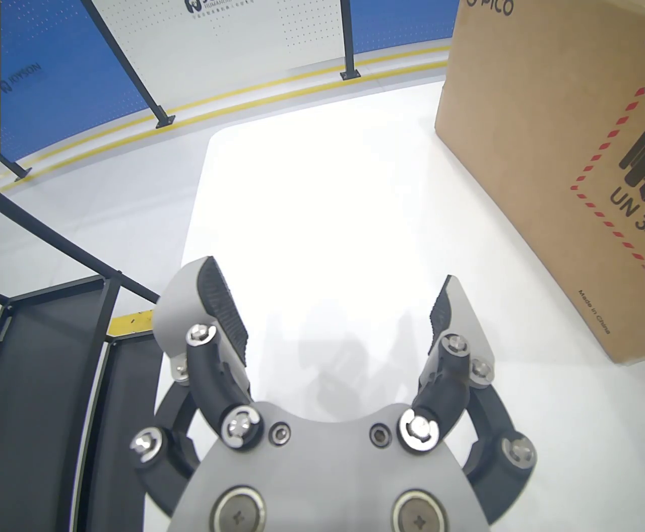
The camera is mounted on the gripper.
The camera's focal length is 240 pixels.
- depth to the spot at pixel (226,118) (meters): 1.65
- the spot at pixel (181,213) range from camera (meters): 1.22
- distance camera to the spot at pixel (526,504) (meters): 0.12
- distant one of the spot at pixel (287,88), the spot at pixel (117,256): spot at pixel (287,88)
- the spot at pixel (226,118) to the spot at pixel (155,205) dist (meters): 0.84
